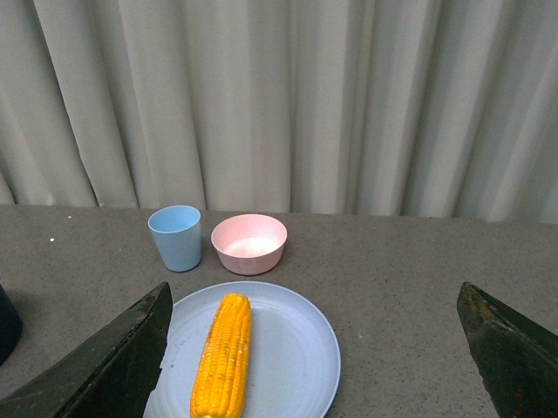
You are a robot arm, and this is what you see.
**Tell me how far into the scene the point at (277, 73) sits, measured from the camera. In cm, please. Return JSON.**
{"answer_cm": 57.2}

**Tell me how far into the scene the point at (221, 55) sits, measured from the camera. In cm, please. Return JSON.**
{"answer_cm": 55.5}

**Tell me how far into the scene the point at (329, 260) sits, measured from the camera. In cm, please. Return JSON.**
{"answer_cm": 55.8}

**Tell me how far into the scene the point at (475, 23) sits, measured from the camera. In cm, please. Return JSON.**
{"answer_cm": 51.4}

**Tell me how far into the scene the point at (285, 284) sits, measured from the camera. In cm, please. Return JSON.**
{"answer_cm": 51.1}

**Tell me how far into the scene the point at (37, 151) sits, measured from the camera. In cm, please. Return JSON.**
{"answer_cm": 65.4}

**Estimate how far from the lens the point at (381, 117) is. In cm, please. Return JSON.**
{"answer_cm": 61.7}

